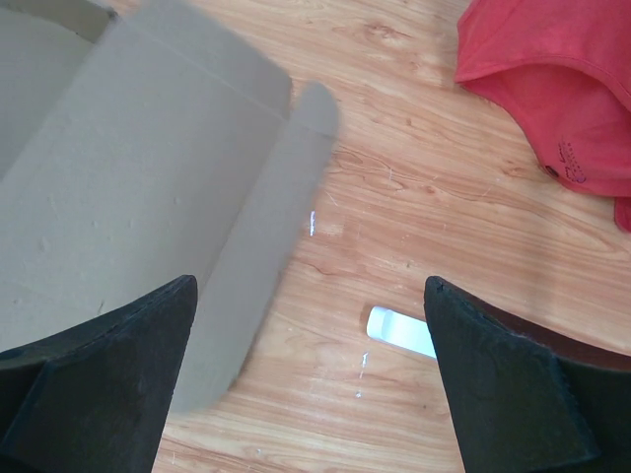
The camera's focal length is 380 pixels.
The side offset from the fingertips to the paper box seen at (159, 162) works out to 15 cm to the left.
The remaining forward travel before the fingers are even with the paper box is 22 cm.
